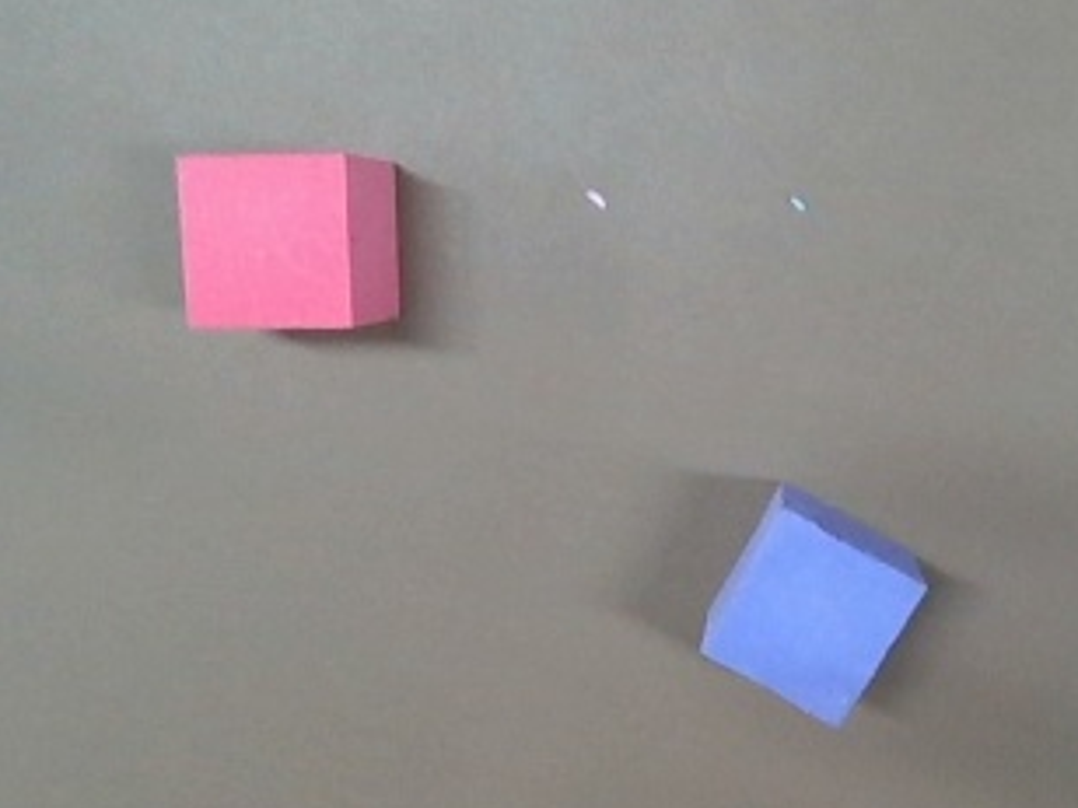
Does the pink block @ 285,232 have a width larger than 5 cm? yes
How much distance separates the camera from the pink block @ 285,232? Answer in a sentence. The camera is 46.3 cm from the pink block @ 285,232.
